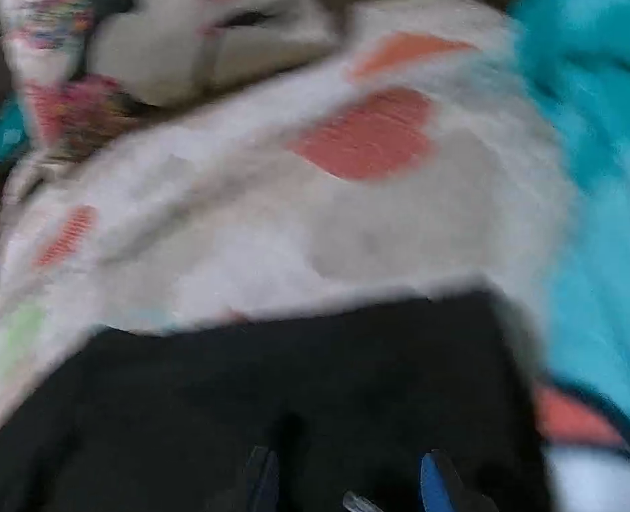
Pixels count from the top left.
[request] How much distance lies between the spot at (255, 239) and the point at (469, 203), point to point? A rough figure will do. Spell it out.
[reply] One hundred thirty-nine millimetres.
[request] Along the viewing direction, how far away is the point at (554, 508)? A rough figure will do. Spell it out.
[reply] One hundred twelve millimetres.
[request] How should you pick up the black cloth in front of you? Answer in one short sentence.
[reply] Pinch a fold or edge of the black cloth between the fingers and lift it gently, without catching the fabric underneath.
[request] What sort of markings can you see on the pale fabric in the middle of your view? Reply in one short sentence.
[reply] It has scattered rounded patches of colour, including red, orange and grey.
[request] For this photo, is the spot at (255, 239) or the spot at (219, 398) closer to the camera?
[reply] The spot at (219, 398).
[request] Do you think the point at (469, 203) or the point at (457, 77) is closer to the camera?
[reply] The point at (469, 203).
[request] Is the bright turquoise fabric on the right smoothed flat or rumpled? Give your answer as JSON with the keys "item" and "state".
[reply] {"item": "turquoise fabric", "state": "rumpled"}
